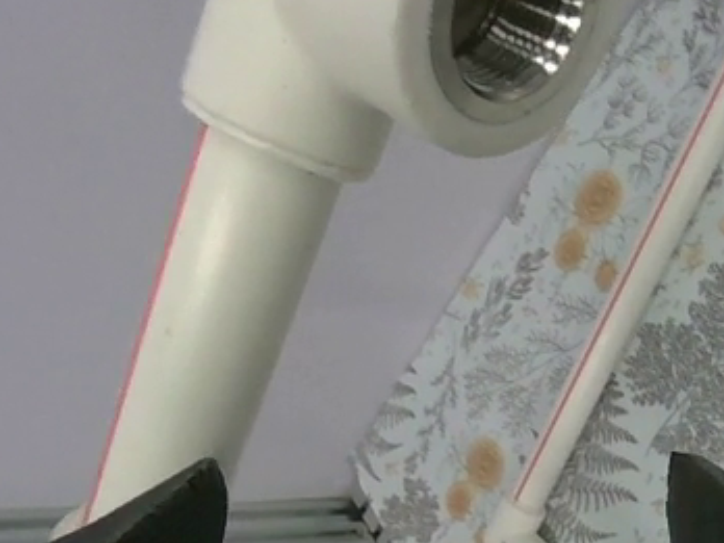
TCP advance needed to reach the white pipe seen at column 514, row 525: 21 centimeters.
required lateral move for the white pipe seen at column 514, row 525: Right.
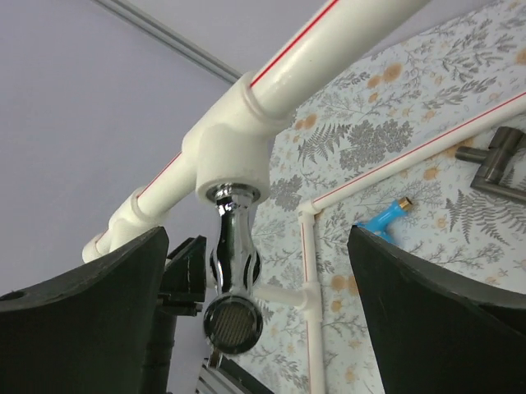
TCP advance needed to reach the white pipe seen at column 346, row 28: 4 centimeters.
required lateral move for the white pipe seen at column 346, row 28: Right.
